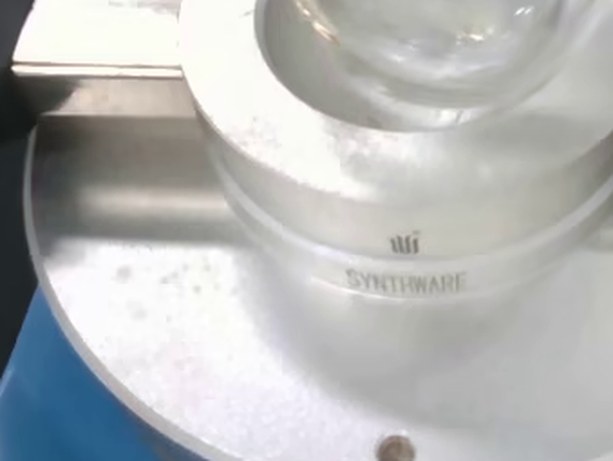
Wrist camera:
- Between the spot at pixel (248,425) and the spot at pixel (557,371), how far is it? Answer in centimeters.
- 4.8cm
- Estimate the true distance between the spot at pixel (165,217) and the spot at pixel (6,60). Answer in centimeters.
- 3.6cm
- Depth reading at the spot at pixel (165,217)? Answer in centimeters.
- 19.2cm
